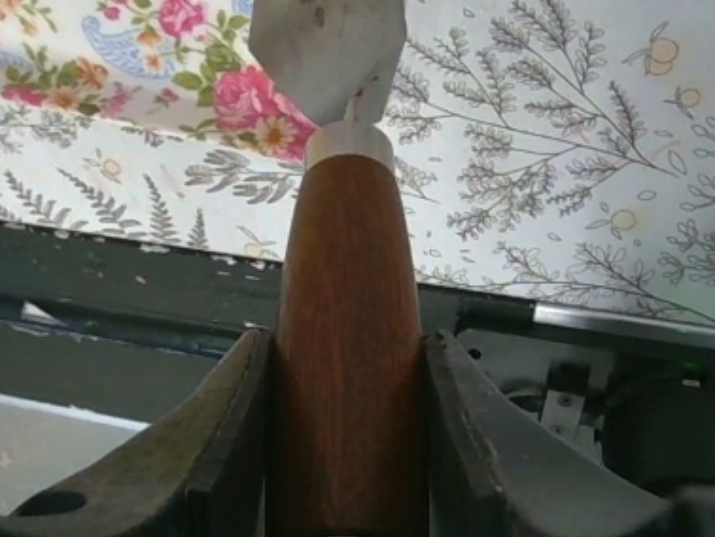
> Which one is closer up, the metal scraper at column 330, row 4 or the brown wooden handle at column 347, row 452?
The brown wooden handle.
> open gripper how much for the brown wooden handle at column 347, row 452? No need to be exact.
Roughly 2 cm.
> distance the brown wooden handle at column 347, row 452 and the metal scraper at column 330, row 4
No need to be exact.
Roughly 12 cm.
